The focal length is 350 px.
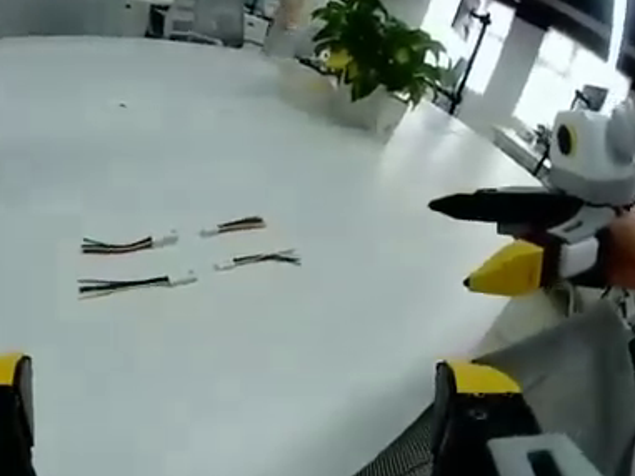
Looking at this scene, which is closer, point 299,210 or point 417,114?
point 299,210

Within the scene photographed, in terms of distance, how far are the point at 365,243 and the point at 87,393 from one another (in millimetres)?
356

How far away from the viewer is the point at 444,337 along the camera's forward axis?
0.369 metres

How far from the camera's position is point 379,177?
2.100 feet

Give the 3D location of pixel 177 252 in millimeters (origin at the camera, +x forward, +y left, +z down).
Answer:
(309, 129, 15)

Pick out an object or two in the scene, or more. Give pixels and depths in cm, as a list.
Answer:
- plant (379, 52): 71.9 cm

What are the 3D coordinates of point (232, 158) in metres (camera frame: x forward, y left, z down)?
(0.485, 0.121, -0.114)

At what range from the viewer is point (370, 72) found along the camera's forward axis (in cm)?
73.1

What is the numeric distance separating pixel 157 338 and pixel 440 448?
21.8 cm

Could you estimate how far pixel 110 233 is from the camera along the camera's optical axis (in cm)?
28.8

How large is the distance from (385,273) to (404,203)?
0.216 metres

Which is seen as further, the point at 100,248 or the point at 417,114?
the point at 417,114

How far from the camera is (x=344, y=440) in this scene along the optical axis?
23.5cm

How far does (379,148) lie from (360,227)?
1.209 ft

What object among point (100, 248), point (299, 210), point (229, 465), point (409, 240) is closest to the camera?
point (229, 465)

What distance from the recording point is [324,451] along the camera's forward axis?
8.74 inches

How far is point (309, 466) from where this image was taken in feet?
0.685

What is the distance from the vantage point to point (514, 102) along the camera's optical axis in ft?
15.523
